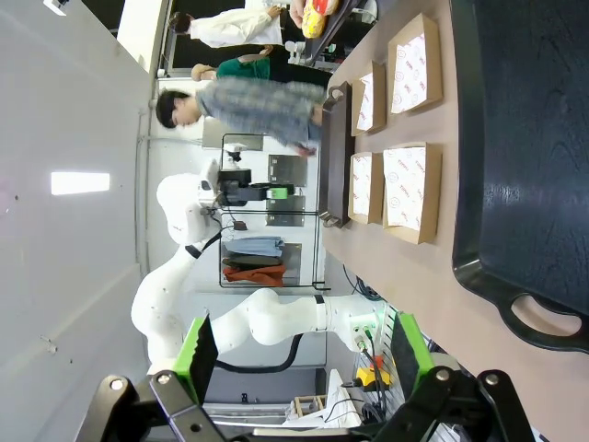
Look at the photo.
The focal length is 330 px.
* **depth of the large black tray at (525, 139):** 0.9 feet.
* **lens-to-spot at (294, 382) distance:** 14.8 feet.
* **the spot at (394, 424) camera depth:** 0.2 feet.
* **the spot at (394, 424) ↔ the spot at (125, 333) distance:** 13.1 feet.
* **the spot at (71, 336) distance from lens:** 7.3 feet.
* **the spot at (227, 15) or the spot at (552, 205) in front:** The spot at (552, 205).
